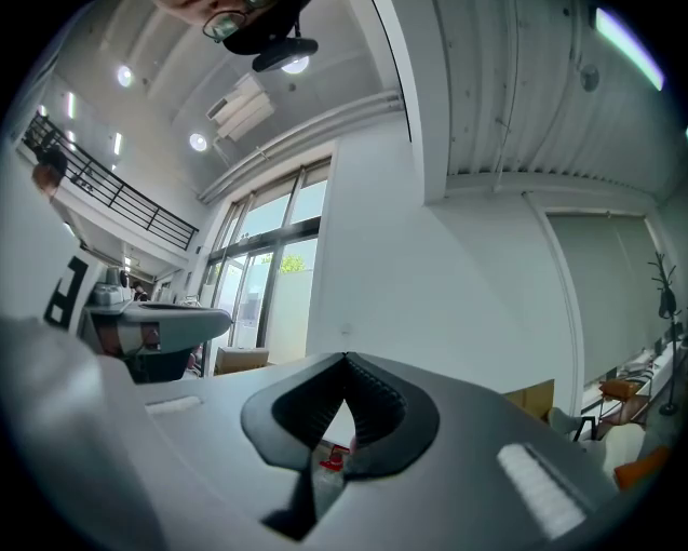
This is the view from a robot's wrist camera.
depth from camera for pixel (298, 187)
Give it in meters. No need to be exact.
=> 2.9
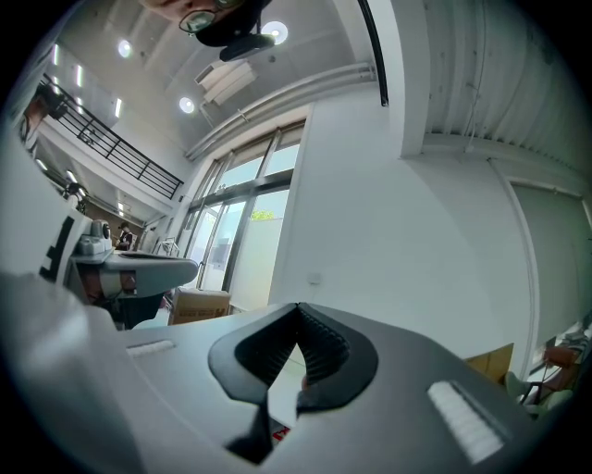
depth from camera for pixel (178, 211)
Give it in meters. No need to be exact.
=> 3.2
